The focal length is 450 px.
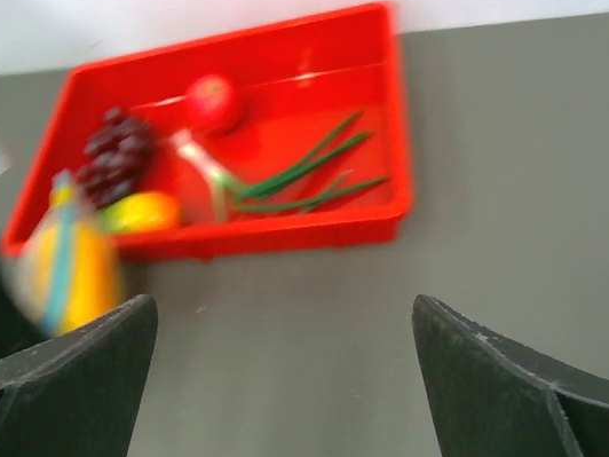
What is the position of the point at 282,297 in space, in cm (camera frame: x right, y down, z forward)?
(-2.3, 7.0, 45.2)

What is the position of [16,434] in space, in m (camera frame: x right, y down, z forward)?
(-0.047, 0.033, 0.070)

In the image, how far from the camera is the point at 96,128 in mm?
633

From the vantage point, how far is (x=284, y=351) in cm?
42.3

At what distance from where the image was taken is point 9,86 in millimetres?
788

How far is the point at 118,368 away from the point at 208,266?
38.5cm

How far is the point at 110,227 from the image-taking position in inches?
18.86

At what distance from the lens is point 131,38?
2.317ft

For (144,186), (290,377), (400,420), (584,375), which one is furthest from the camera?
(144,186)

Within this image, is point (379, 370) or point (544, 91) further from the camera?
point (544, 91)

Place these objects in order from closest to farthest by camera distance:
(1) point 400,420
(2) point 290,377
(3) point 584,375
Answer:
1. (3) point 584,375
2. (1) point 400,420
3. (2) point 290,377

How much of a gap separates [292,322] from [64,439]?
1.170ft

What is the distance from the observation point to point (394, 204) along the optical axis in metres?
0.388

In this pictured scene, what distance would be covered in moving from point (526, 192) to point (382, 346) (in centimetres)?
21.1

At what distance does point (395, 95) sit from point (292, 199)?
0.155 meters

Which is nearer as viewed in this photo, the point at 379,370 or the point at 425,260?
the point at 379,370

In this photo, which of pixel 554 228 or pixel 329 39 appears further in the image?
pixel 329 39

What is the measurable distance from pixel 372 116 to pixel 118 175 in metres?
0.314

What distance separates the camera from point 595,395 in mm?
71

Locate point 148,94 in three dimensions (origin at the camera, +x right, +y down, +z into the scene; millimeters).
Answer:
(-224, -192, 642)

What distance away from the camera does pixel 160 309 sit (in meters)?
0.479

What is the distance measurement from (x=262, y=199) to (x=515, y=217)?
262 millimetres

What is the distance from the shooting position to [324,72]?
0.606 metres
